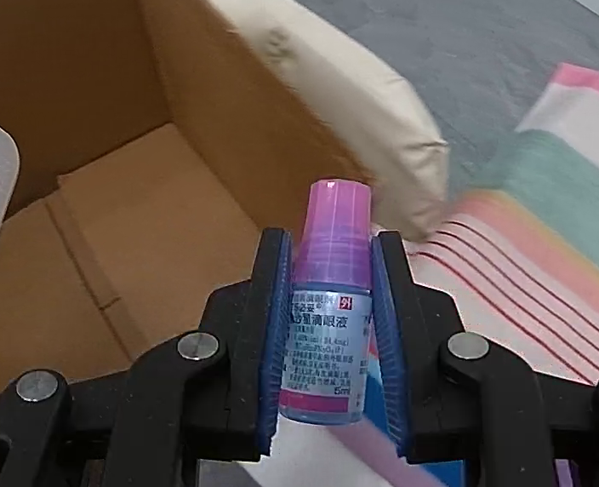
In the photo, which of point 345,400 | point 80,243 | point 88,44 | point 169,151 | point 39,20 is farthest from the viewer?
point 169,151

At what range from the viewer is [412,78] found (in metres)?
1.070

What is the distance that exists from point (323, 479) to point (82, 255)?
269 millimetres

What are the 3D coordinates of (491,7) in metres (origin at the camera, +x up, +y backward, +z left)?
(0.579, -1.161, -0.490)

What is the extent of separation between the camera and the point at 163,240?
0.437 metres

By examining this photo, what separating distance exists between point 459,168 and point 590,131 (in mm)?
551

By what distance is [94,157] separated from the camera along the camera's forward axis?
0.466 meters

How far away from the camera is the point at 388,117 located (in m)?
0.368

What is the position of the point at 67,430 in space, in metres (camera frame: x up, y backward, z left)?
(-0.030, -0.070, 0.034)

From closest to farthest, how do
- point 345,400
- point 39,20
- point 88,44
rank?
point 345,400 < point 39,20 < point 88,44

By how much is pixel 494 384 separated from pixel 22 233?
0.466 m

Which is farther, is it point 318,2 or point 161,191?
point 318,2

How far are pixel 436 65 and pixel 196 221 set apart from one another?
0.835 m

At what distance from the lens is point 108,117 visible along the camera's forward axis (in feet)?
1.444

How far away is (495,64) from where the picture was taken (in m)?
1.073

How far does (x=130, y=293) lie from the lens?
0.416m

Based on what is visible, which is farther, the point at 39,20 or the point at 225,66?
the point at 39,20

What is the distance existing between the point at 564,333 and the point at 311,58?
0.284 m

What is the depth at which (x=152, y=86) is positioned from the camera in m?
0.443

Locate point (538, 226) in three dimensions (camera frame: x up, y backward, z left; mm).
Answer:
(7, -379, -184)

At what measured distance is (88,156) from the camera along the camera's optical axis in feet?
1.506

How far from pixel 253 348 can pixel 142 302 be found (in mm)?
350

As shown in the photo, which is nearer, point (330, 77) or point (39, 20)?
point (39, 20)
